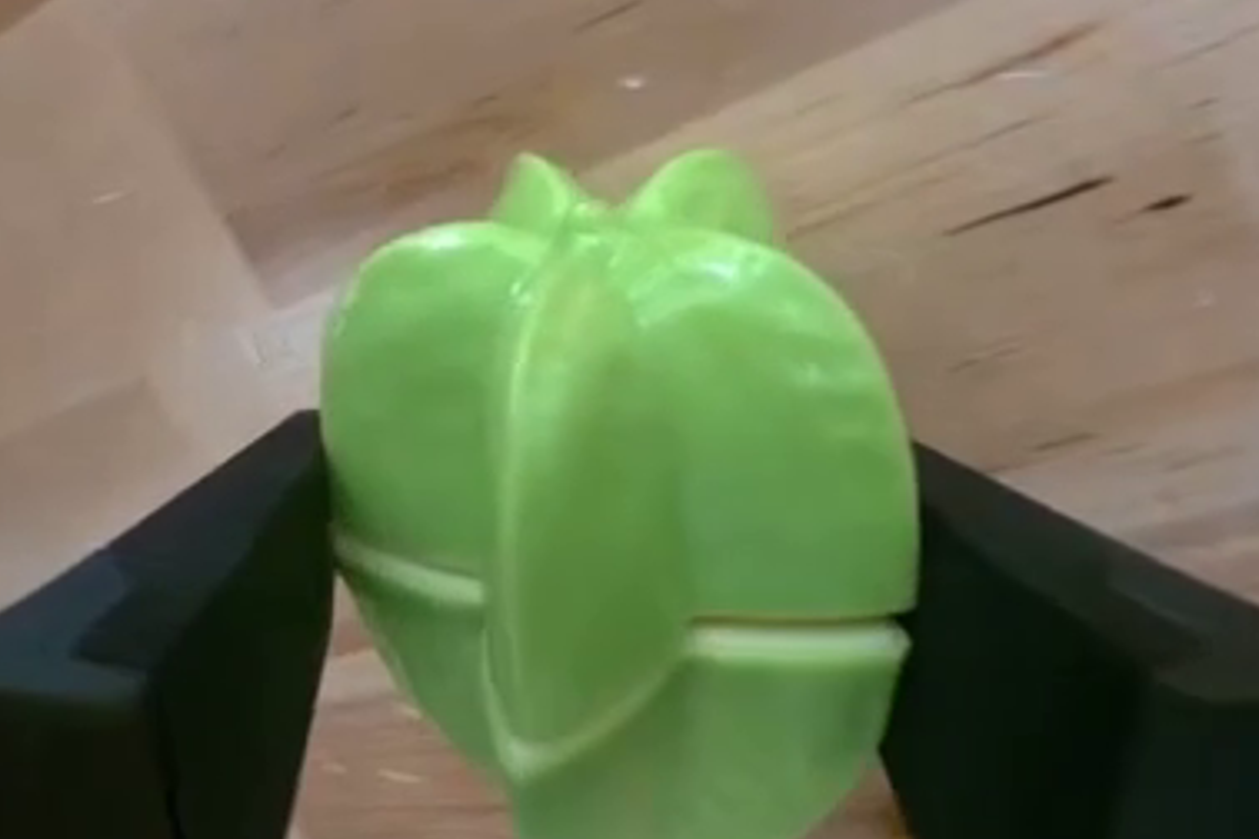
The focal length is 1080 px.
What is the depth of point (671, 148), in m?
0.110
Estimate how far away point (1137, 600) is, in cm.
6.6
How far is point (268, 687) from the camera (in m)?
0.080
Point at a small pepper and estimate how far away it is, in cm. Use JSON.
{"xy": [617, 504], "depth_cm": 8.2}
